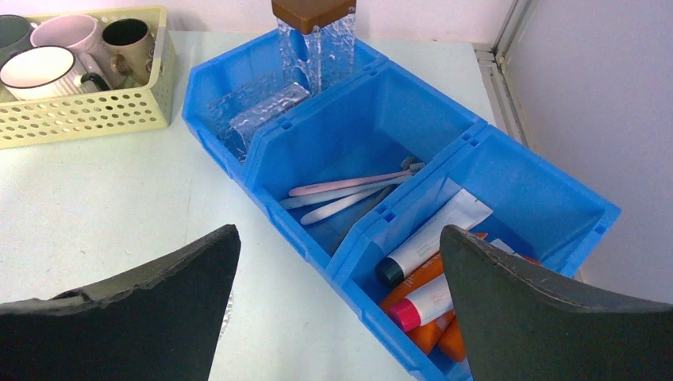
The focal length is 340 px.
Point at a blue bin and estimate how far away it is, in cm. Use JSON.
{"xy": [379, 119], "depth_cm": 49.9}
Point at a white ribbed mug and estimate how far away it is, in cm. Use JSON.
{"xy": [43, 73], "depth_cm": 44.4}
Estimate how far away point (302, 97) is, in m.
0.408
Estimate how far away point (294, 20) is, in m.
0.359
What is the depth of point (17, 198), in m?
0.443
